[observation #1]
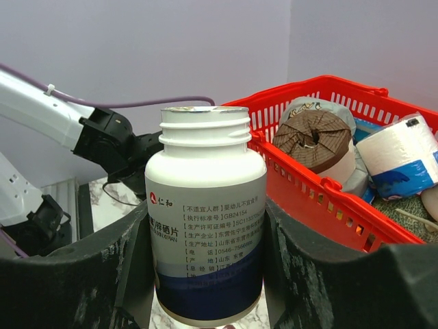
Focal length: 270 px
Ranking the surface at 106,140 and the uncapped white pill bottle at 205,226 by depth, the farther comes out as the surface at 106,140.
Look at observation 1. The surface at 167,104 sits 31 inches from the camera.
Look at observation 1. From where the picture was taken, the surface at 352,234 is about 13 inches away.
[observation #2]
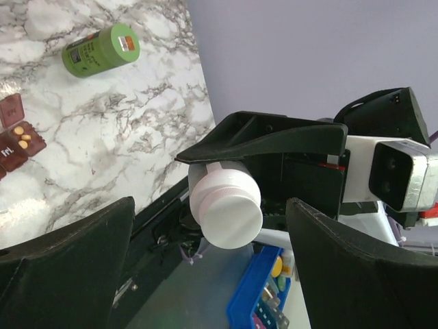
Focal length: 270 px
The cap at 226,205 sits 6 inches from the camera.
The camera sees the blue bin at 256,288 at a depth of 32 inches.
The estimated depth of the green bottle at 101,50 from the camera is 14 inches.
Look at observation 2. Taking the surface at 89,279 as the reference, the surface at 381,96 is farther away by 6 inches.
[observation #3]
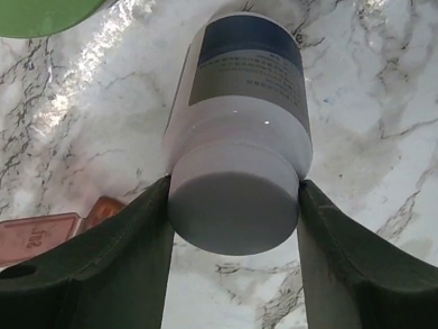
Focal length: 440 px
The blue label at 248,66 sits 6 inches from the camera.
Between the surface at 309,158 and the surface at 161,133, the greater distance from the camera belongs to the surface at 161,133.
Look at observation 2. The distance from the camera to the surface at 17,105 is 12 inches.
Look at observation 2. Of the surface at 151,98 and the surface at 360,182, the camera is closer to the surface at 360,182.
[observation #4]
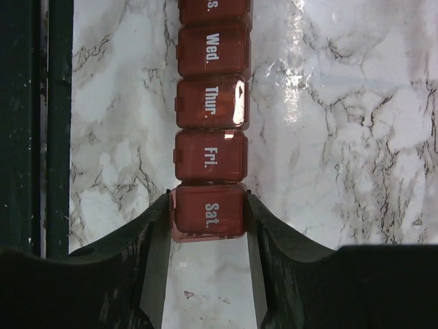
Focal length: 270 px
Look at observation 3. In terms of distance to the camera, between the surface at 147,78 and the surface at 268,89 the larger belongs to the surface at 147,78.
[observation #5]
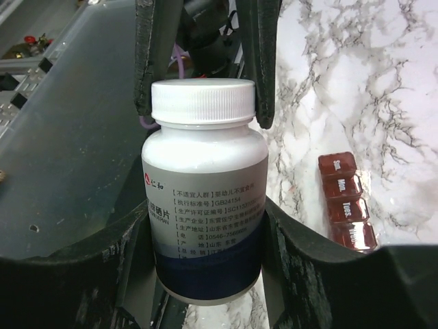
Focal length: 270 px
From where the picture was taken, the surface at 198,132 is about 4 inches away.
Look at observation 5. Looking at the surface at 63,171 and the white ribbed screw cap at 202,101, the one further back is the surface at 63,171.
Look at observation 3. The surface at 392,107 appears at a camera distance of 8 inches.
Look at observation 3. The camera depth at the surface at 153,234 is 5 inches.
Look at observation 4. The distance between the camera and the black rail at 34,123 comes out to 9 inches.
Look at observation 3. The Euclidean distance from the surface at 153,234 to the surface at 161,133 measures 4 inches.
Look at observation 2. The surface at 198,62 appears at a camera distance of 28 inches.
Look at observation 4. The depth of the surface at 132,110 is 8 inches.
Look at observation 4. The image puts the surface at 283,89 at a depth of 8 inches.
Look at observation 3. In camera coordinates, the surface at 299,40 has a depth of 8 inches.
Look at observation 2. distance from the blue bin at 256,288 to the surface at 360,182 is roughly 27 inches
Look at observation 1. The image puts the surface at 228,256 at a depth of 4 inches.
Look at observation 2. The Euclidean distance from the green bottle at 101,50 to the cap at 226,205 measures 12 inches.
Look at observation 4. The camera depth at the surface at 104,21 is 8 inches.
